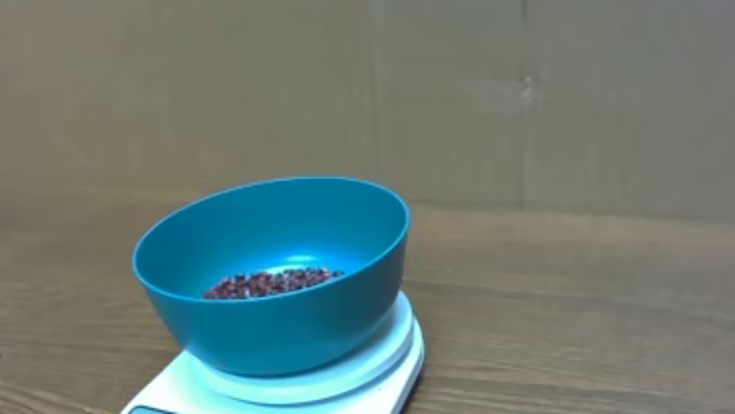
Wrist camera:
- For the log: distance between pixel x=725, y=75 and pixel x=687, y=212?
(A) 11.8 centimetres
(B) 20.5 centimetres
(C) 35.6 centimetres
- A
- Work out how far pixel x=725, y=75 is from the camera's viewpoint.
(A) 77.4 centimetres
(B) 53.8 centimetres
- B
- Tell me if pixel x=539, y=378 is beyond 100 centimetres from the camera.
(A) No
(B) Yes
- A
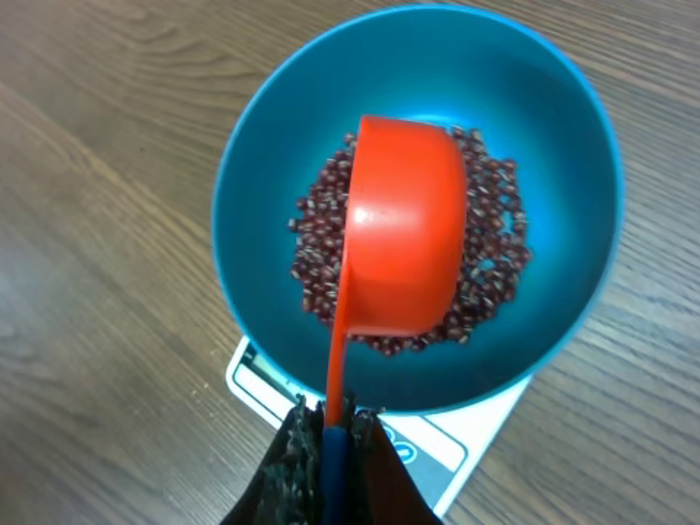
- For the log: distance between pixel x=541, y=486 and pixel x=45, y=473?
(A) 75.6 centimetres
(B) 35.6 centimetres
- B
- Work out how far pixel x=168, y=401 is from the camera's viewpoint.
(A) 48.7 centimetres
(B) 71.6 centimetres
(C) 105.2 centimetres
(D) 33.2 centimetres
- D
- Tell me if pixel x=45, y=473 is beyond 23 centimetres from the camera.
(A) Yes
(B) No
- A
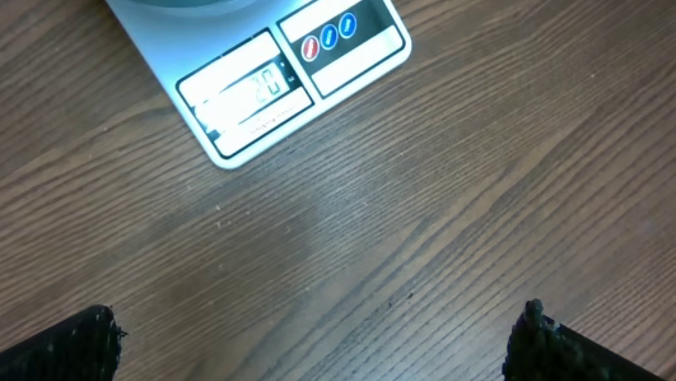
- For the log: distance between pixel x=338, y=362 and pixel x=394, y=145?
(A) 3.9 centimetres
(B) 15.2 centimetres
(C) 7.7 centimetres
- B
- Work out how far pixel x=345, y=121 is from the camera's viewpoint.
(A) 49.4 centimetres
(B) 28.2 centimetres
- B
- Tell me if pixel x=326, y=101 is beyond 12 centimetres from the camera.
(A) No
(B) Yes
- B
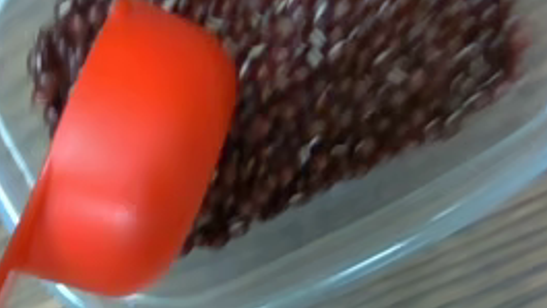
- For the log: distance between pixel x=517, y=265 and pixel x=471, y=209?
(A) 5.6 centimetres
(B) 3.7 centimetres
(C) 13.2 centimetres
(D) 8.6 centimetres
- D
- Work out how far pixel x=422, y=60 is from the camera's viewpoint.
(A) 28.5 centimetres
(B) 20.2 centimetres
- B
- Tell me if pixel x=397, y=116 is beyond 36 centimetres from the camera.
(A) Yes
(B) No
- B
